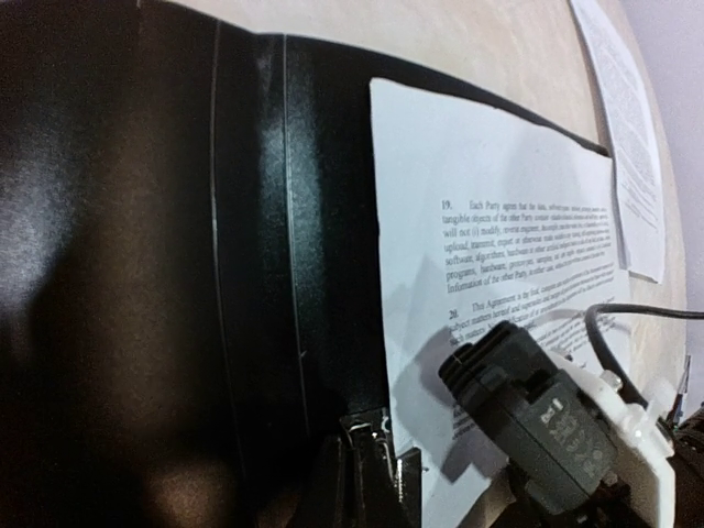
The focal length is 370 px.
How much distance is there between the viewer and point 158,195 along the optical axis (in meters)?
0.076

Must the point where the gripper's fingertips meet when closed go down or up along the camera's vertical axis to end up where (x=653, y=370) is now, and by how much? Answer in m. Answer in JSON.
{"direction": "down", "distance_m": 0.064}

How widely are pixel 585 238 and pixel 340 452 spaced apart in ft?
0.582

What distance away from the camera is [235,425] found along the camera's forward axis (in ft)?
0.268

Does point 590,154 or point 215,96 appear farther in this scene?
point 590,154

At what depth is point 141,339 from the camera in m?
0.072

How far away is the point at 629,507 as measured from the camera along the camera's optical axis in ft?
0.257

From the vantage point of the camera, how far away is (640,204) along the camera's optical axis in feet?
0.858

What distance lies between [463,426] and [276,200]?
0.098 meters

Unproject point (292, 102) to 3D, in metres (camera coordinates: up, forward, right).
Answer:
(0.042, 0.094, -0.015)

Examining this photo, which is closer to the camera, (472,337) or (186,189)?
(186,189)

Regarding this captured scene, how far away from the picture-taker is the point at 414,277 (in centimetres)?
11.1

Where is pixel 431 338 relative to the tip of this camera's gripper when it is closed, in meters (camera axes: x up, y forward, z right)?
(0.028, 0.020, 0.025)

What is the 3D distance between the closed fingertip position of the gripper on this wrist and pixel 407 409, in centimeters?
2.3

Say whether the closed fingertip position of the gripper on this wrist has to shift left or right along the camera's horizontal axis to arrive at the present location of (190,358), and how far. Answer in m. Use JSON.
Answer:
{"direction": "left", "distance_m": 0.036}

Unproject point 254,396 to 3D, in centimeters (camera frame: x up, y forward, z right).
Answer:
(-3.3, 8.4, -2.3)

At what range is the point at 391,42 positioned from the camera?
0.382ft

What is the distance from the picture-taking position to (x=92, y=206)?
0.223ft

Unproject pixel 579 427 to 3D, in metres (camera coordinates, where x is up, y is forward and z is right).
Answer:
(-0.039, 0.070, 0.054)

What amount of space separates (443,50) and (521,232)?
81 millimetres

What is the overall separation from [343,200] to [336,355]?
0.135 feet

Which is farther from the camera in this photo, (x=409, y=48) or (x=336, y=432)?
(x=409, y=48)

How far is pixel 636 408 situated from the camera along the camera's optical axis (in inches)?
2.70

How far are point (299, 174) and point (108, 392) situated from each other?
0.231ft

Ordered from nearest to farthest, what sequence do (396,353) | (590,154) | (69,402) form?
(69,402), (396,353), (590,154)

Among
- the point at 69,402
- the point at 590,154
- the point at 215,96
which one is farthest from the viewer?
the point at 590,154

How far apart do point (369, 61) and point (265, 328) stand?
0.285 ft
